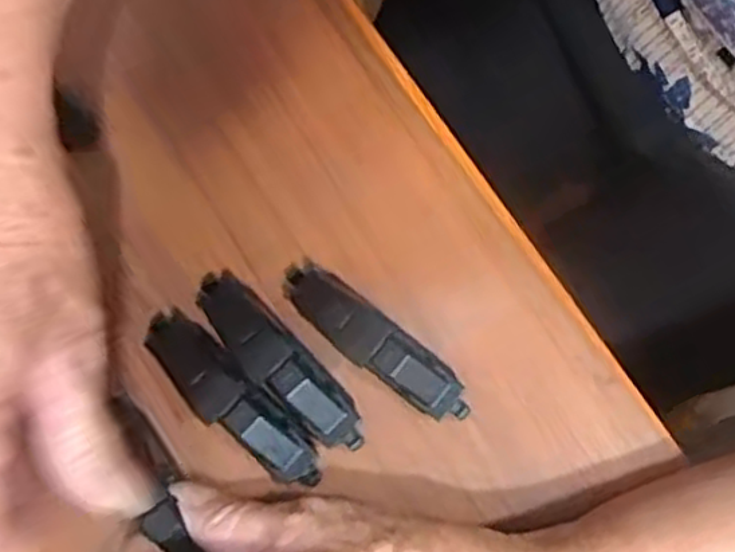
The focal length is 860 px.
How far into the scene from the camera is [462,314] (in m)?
0.33

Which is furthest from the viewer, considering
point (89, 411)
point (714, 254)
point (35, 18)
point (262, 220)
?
point (714, 254)

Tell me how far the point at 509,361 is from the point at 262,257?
0.338ft

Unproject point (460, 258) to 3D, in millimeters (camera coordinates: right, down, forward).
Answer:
(37, -7, 333)

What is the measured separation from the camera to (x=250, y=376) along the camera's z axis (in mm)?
317

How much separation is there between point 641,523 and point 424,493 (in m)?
0.09

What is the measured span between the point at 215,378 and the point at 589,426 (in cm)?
13.6

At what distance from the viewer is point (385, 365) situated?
0.31 meters

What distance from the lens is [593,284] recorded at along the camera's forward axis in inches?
16.41

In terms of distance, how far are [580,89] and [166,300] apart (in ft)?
0.73

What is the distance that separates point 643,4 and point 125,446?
27.7 cm

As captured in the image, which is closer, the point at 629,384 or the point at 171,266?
the point at 629,384

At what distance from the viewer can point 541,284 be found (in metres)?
0.33

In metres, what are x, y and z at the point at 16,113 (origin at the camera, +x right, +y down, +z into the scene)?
(-0.091, -0.044, 0.255)

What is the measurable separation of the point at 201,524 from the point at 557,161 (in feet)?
0.79

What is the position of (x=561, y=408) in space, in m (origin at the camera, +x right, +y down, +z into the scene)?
(0.073, 0.050, 0.315)

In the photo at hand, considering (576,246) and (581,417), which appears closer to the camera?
(581,417)

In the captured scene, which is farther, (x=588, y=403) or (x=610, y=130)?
(x=610, y=130)

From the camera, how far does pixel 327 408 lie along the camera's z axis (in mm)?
319

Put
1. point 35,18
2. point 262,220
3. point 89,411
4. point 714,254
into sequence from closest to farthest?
point 35,18
point 89,411
point 262,220
point 714,254

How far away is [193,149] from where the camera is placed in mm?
353

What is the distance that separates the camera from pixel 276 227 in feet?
1.13

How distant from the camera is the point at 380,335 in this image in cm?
31.0
